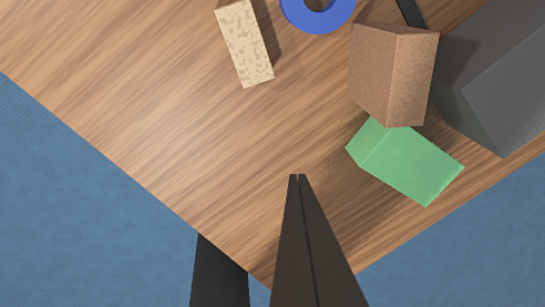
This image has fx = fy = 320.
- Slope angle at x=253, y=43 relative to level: 0°
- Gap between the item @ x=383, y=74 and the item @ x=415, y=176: 1.6 centimeters
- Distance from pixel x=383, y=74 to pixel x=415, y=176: 14.4 centimeters
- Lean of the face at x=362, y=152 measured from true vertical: 1°
